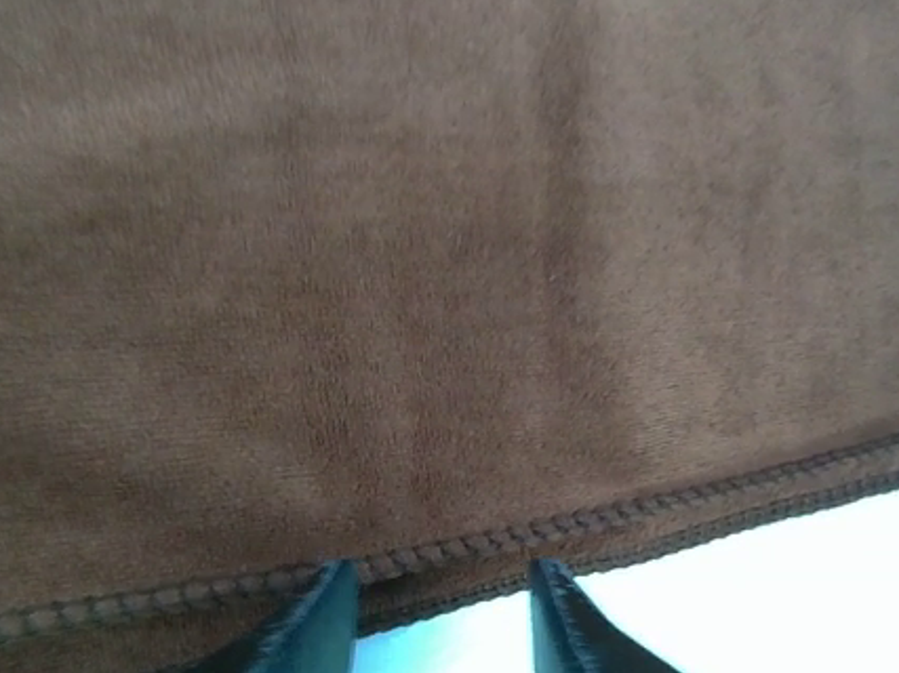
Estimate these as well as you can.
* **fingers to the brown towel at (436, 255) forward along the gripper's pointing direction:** 2.3 inches
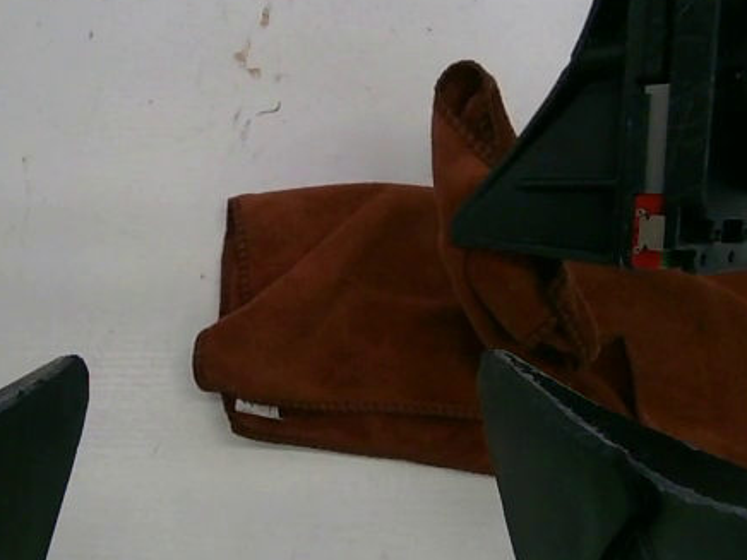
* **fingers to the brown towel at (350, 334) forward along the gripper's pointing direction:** 4.7 inches
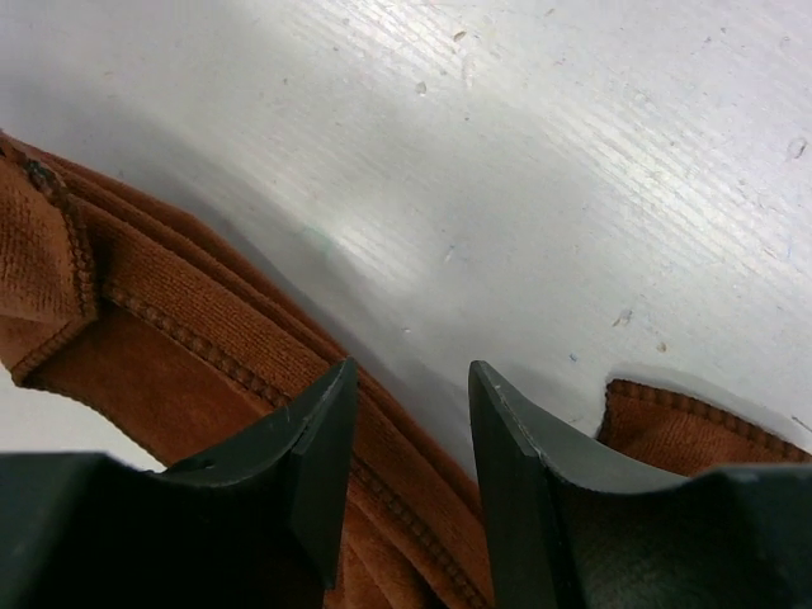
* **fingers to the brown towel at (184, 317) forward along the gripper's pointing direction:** 0.5 inches
